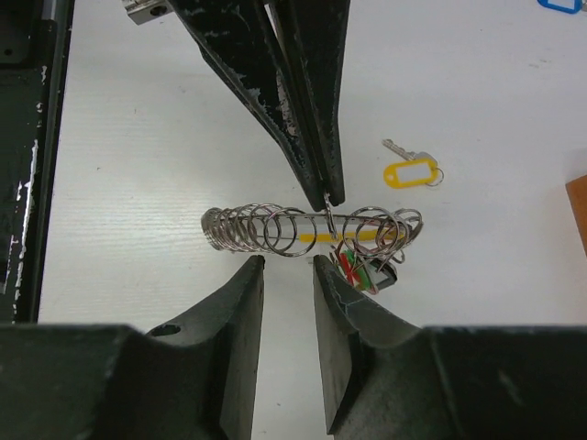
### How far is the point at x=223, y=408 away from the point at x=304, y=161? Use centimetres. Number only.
7.6

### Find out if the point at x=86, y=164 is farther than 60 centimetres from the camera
no

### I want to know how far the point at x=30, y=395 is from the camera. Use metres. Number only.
0.030

